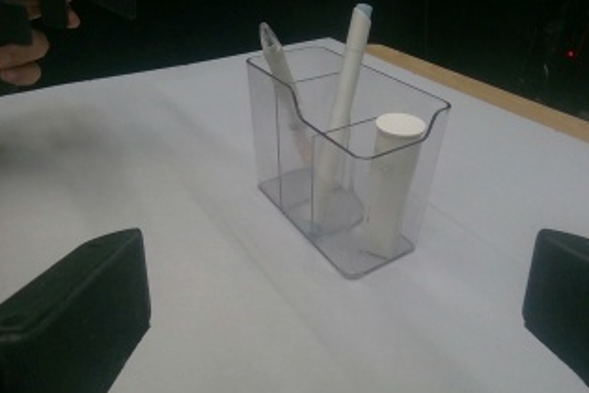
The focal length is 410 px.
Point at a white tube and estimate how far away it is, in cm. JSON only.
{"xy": [401, 127], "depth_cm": 22.2}
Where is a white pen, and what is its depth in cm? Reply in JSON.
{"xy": [328, 157], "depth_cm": 21.6}
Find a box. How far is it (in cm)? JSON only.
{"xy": [345, 176], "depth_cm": 21.0}
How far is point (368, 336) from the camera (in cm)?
21.8
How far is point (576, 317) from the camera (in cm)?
7.5
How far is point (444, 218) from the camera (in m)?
0.297
